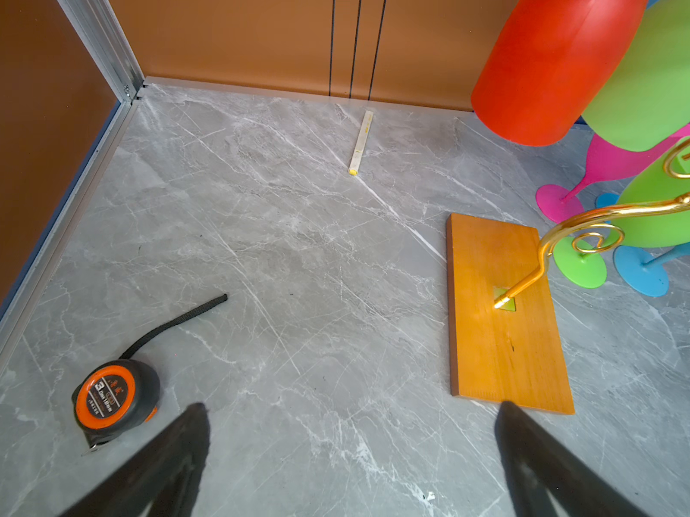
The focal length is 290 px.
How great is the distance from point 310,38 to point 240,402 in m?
0.487

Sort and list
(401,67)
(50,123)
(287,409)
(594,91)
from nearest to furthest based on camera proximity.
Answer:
(594,91), (287,409), (50,123), (401,67)

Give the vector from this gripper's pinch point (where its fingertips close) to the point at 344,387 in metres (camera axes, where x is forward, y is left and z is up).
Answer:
(0.203, 0.003, -0.074)

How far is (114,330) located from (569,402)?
46.8 centimetres

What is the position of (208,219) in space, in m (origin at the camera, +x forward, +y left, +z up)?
(0.372, 0.172, 0.047)

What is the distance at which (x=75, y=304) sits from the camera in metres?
0.313

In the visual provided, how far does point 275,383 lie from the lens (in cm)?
29.5

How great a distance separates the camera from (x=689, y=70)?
6.87 inches

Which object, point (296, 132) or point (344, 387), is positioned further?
point (296, 132)

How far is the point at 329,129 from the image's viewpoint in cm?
46.4

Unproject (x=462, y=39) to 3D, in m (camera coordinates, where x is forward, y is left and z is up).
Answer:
(0.449, -0.187, 0.325)

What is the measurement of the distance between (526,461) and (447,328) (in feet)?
0.873

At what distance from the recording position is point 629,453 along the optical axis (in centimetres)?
29.2

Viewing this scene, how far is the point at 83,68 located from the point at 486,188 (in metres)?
0.614

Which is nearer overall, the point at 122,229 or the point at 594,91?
the point at 594,91

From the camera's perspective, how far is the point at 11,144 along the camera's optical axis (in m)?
0.332

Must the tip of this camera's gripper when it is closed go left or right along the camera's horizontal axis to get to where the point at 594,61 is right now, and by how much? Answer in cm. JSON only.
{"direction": "right", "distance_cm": 14.8}

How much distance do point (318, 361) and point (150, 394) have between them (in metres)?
0.151

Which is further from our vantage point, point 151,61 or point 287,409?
point 151,61

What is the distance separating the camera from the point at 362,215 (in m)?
0.394

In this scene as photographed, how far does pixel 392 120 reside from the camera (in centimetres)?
48.6

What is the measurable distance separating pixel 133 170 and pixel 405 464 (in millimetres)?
461

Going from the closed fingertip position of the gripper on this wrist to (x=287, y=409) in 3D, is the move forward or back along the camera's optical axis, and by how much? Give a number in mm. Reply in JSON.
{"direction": "forward", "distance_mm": 190}

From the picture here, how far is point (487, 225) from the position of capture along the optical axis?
0.379 meters

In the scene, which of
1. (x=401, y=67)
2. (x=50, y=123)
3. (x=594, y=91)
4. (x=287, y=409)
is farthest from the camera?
(x=401, y=67)

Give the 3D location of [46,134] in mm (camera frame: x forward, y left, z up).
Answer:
(373, 374, 146)

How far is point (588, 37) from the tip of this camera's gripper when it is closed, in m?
0.228
